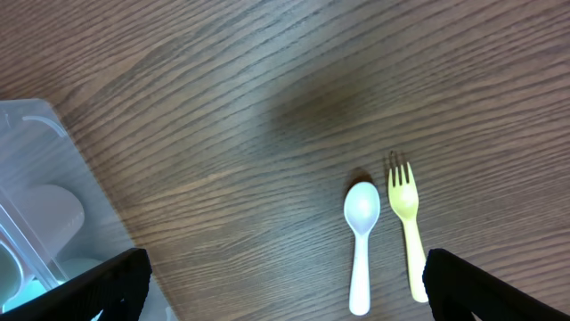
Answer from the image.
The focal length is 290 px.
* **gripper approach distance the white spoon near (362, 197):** 14.9cm
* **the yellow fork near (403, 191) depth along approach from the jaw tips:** 15.1cm
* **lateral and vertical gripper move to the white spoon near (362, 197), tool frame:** right 7.1cm, down 6.7cm
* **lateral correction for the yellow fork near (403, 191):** right
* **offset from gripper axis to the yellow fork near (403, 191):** right 10.7cm, down 6.2cm
